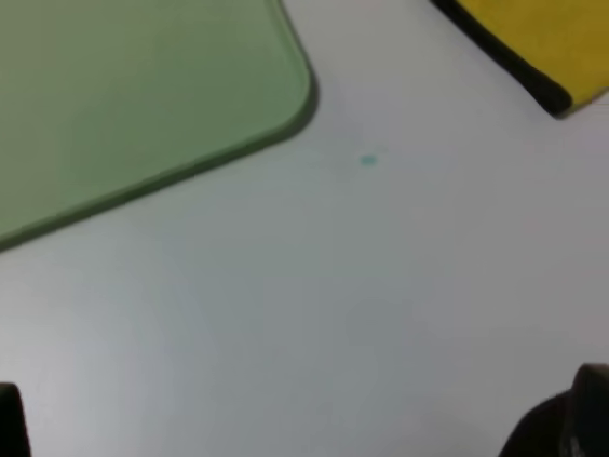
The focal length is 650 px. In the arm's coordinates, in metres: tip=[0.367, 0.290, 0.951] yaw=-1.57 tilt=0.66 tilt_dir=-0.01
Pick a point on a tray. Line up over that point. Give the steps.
Tray: pixel (81, 108)
Where the gripper would land: (268, 429)
Error right in the picture ≈ -0.112 m
Error up in the picture ≈ 0.187 m
Picture right, in the arm's axes = (cos(yaw), sin(yaw)) = (cos(-1.57), sin(-1.57)) = (0.001, -1.000)
Picture up, in the arm's axes = (-sin(yaw), cos(yaw)) = (1.000, 0.001)
Move = error right · picture right + error up · picture up = -0.112 · (0.001, -1.000) + 0.187 · (1.000, 0.001) = (0.187, 0.112) m
New position = tip + move = (0.367, 0.290) + (0.187, 0.112) = (0.554, 0.402) m
Length of the move = √(0.187² + 0.112²) = 0.218 m
Lined up before the move (within 0.02 m)? 0.218 ≥ 0.02, so no
